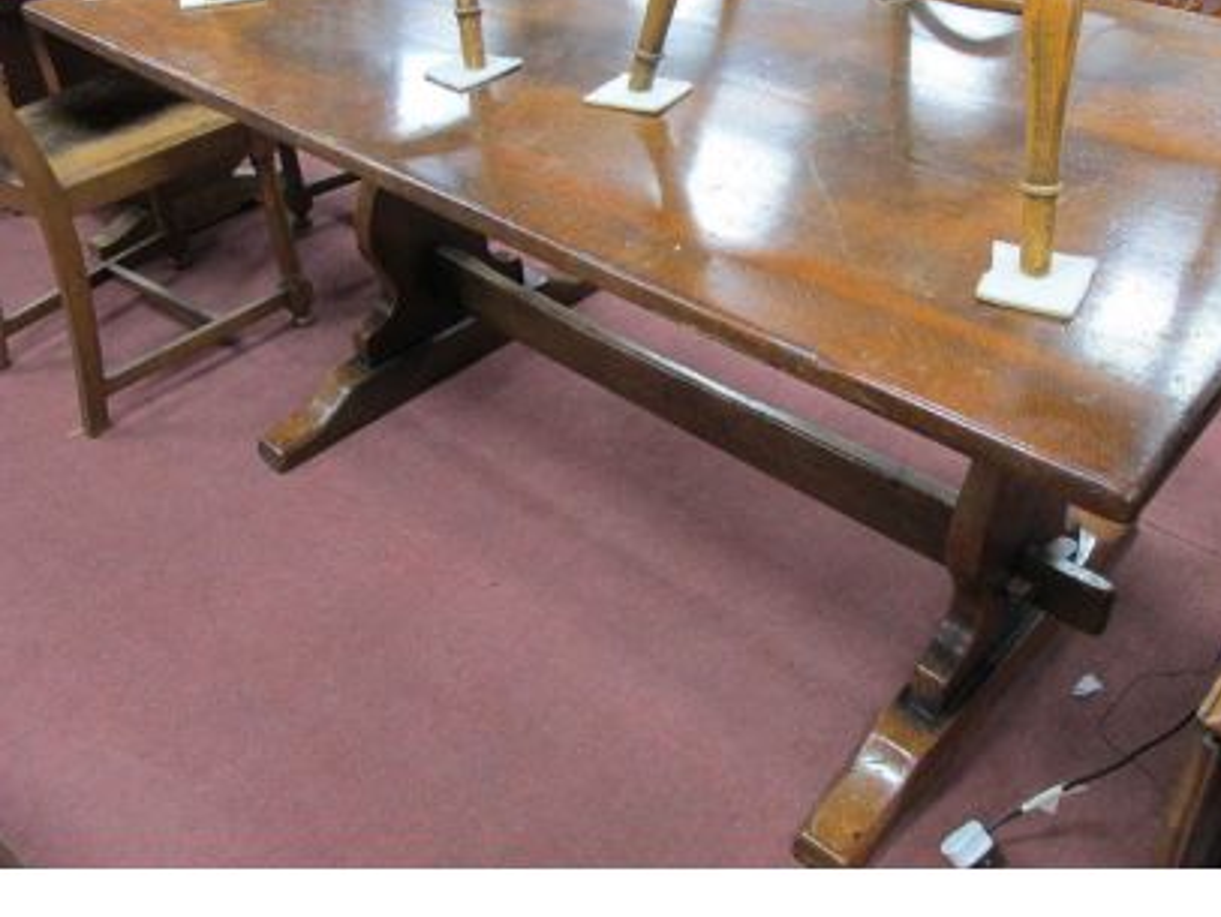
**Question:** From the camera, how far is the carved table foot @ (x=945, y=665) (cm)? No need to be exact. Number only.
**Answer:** 221

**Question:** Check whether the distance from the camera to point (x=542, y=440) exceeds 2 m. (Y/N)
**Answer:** Y

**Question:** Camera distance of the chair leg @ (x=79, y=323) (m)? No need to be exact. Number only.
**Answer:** 2.72

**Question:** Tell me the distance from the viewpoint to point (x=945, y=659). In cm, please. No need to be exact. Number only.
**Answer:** 221

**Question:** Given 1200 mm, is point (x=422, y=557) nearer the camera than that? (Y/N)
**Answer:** N

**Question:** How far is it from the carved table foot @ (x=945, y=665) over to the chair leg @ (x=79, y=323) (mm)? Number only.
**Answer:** 1521

